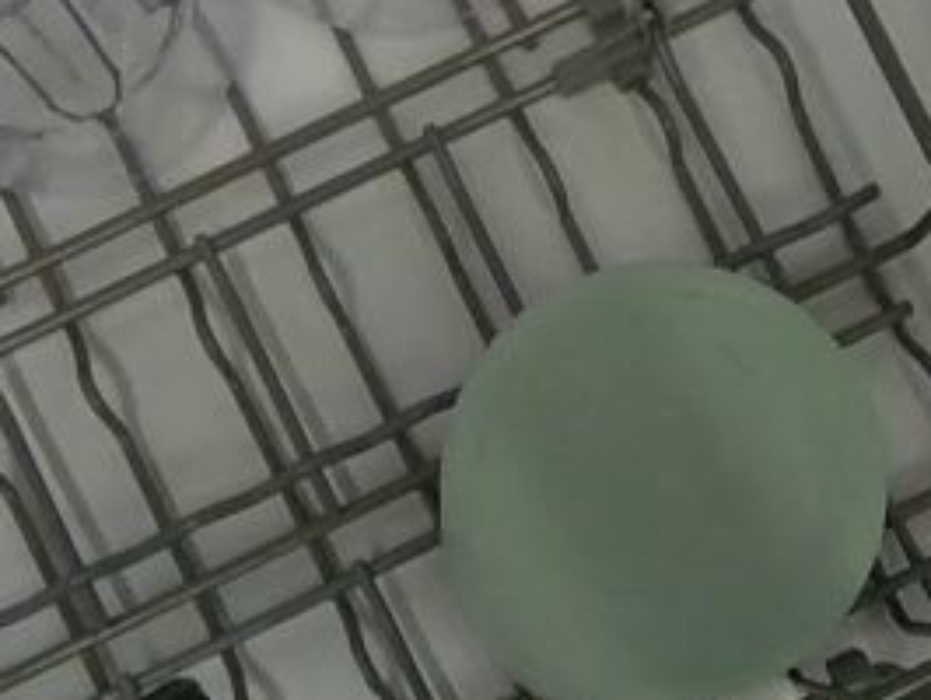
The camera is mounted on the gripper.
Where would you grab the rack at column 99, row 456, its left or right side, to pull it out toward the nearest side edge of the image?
Left
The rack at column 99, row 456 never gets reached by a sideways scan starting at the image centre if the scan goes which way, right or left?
Right
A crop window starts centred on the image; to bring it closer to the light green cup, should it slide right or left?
Right
